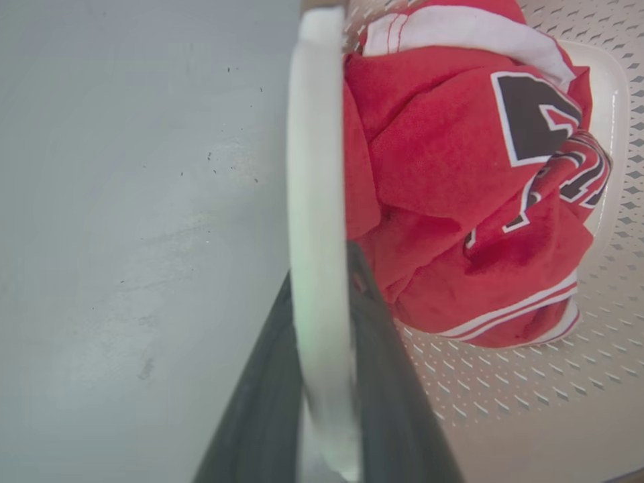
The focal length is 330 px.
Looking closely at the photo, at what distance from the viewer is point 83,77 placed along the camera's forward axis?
0.729 ft

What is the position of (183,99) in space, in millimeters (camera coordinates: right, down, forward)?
(-96, -98, 227)

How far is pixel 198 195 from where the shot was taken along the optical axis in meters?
0.234

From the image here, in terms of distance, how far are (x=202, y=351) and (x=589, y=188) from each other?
27.9 cm

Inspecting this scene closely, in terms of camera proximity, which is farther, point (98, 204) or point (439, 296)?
point (98, 204)

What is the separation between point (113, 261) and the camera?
0.237 metres

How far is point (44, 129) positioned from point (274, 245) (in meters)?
0.178

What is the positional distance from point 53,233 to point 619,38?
428mm

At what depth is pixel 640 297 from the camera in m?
0.237

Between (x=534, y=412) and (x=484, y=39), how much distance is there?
22.6cm

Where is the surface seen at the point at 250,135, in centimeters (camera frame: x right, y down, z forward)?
(-4.9, -7.3, 22.6)

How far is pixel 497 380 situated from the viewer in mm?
222

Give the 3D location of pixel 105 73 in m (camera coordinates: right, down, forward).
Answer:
(-0.149, -0.115, 0.223)

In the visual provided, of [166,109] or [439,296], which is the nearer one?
[439,296]

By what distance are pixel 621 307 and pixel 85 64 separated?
0.436 meters

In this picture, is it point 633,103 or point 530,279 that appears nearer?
point 530,279

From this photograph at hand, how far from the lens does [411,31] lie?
0.169m

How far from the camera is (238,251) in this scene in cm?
23.9

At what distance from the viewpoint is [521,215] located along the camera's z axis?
0.166 m

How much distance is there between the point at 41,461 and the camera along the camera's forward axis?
267 millimetres

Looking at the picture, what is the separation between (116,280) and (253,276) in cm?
9.7
